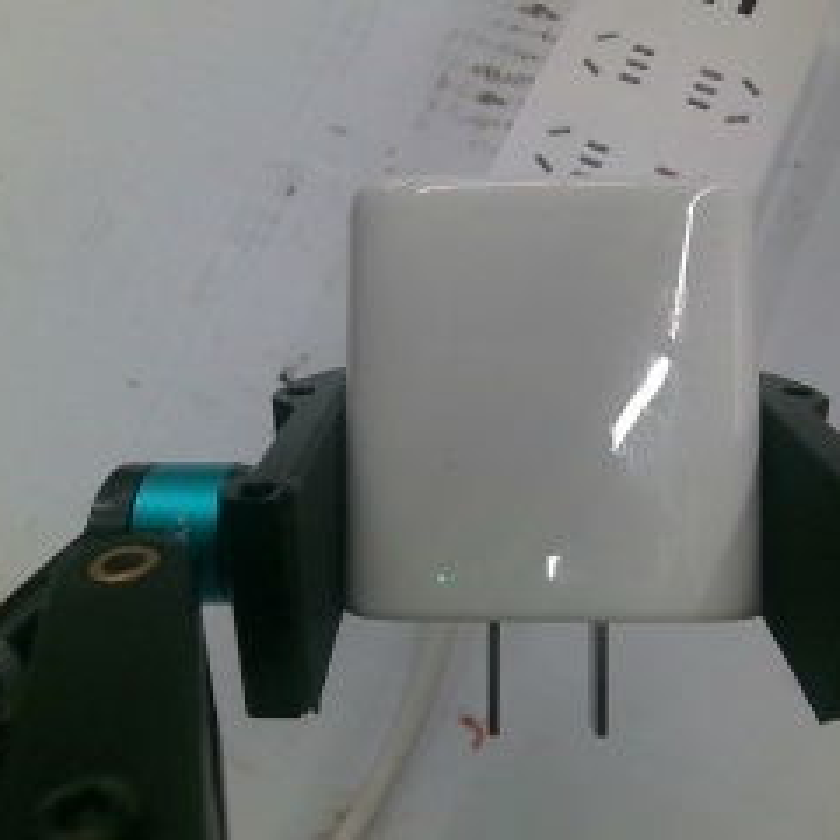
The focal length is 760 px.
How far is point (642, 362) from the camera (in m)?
0.085
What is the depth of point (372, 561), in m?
0.089
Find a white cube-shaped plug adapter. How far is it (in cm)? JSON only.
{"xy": [614, 470], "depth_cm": 8.6}
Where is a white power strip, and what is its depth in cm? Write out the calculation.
Position in the image: (666, 96)
Opposite edges: (541, 77), (795, 98)
Size in pixels = sqrt((795 - 541)^2 + (98 - 77)^2) = 255 px
Real size: about 8.8 cm
Depth = focal length * real size / size in pixels = 760 * 8.8 / 255 = 26.2 cm
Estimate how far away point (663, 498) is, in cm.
8.6
